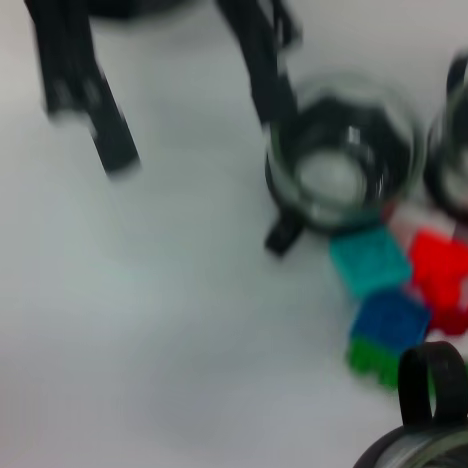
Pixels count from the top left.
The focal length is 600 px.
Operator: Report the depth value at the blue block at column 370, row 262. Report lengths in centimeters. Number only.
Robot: 31.1
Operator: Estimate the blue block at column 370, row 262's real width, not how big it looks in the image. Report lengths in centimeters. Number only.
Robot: 3.3
